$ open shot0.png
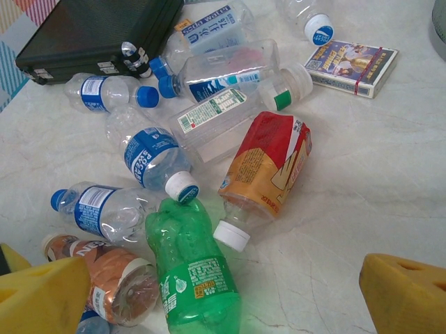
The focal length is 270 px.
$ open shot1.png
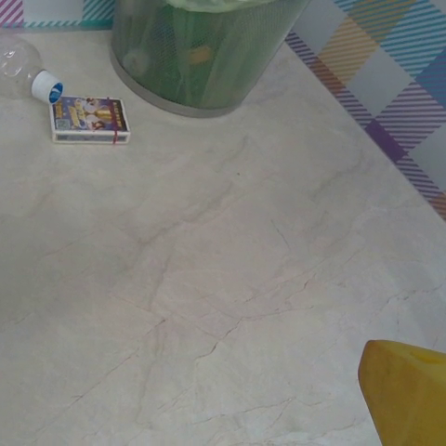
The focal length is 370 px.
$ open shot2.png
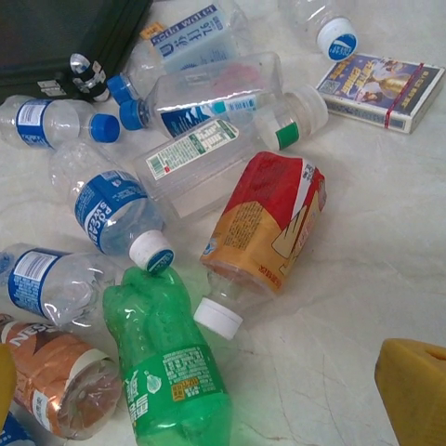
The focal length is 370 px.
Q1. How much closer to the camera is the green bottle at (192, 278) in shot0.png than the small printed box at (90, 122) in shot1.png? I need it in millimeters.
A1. 209 millimetres.

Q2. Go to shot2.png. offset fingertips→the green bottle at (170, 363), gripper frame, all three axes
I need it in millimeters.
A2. Left: 13 millimetres / down: 95 millimetres / forward: 88 millimetres.

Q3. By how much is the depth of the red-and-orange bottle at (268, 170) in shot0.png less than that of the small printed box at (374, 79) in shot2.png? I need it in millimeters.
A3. 76 millimetres.

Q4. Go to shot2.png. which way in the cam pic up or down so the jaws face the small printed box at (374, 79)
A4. Up.

